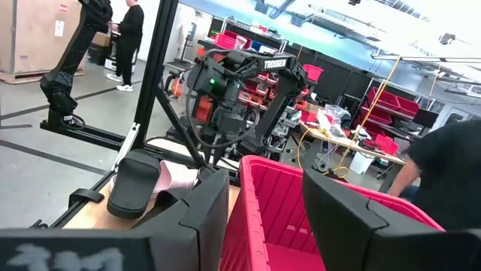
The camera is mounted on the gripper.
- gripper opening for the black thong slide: 8.4cm
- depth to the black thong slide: 57.8cm
